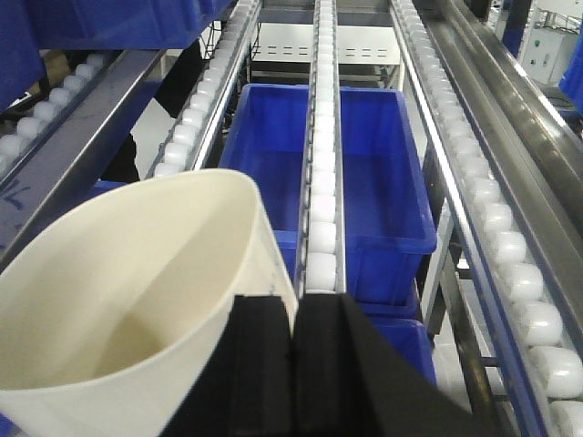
The distance between the lens and the white bin near (x=137, y=292) is 259 mm.
Ranking the point at (x=502, y=46) and the point at (x=173, y=411) by depth, the farther comes out as the point at (x=502, y=46).
The camera sees the rails near (x=322, y=183) at a depth of 423 mm.
